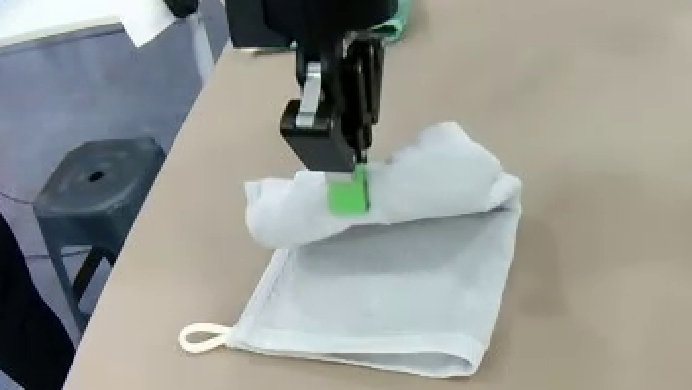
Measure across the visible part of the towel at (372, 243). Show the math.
True span ≈ 19.1 cm
Edges: (249, 230), (512, 258)
Apparent span = √((512 - 249)² + (258 - 230)²) = 264 px
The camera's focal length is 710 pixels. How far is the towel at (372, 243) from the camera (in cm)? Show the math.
Depth = focal length · true span / apparent span = 710 · 19.1 / 264 = 51.4 cm
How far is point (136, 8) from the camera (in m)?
0.350
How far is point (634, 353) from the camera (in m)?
0.455
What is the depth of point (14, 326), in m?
0.935
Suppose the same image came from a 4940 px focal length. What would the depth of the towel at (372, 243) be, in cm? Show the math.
Depth = focal length · true span / apparent span = 4940 · 19.1 / 264 = 357.4 cm
